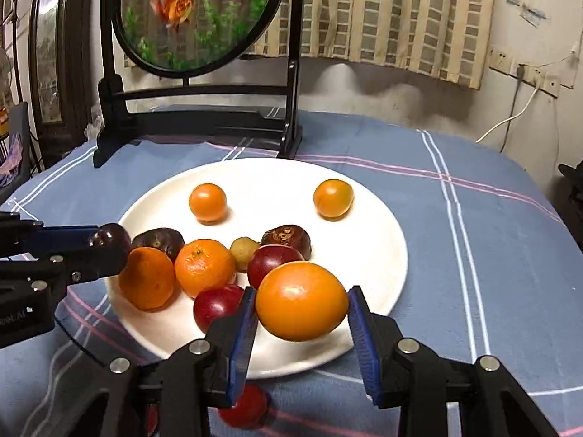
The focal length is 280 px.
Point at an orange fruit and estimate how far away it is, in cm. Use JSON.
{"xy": [302, 300], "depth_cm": 10.1}
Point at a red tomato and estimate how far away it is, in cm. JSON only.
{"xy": [246, 415], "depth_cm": 12.4}
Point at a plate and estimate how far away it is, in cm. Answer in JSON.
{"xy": [362, 247], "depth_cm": 24.5}
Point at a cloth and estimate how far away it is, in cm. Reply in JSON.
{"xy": [472, 217], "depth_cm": 28.4}
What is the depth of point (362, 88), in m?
0.906
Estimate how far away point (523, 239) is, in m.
0.253
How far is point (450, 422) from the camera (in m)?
0.124
